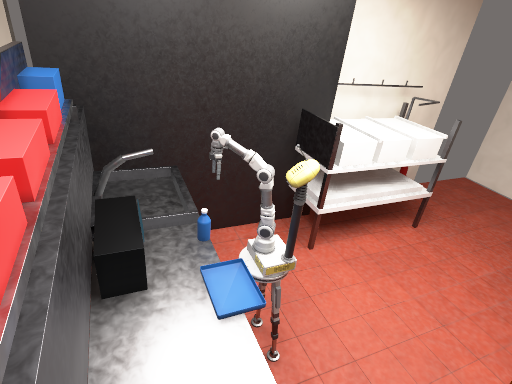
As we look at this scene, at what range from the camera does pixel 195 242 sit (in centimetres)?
202.4

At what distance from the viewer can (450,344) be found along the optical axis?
2.615 m

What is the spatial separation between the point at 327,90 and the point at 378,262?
6.424 feet

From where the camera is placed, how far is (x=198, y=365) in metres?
1.320

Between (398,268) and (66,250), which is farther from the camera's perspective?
(398,268)

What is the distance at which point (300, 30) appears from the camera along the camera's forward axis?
2934 mm

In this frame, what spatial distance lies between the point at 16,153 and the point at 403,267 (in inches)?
139.30

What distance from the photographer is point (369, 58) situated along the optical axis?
3730 millimetres

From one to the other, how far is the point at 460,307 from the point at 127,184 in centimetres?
325.6

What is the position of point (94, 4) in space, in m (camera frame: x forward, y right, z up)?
(2.253, -1.161, 1.348)

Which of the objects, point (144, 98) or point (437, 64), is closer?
point (144, 98)

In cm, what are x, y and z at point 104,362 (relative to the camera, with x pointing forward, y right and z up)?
(129.1, -62.4, -70.2)

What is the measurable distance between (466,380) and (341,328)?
0.943 m

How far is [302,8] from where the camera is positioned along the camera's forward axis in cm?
284.3

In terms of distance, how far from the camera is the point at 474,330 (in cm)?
276.9

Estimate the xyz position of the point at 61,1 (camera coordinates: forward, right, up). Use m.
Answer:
(2.175, -1.350, 1.322)

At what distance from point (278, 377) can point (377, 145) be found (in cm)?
237.3

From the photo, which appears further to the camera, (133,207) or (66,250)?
(133,207)

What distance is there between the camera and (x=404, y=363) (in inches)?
95.23

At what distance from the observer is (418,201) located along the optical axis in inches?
191.10

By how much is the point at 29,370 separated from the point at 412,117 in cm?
491.1

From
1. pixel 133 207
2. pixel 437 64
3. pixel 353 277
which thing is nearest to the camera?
pixel 133 207

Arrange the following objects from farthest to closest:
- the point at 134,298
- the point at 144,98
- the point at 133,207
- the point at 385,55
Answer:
the point at 385,55
the point at 144,98
the point at 133,207
the point at 134,298
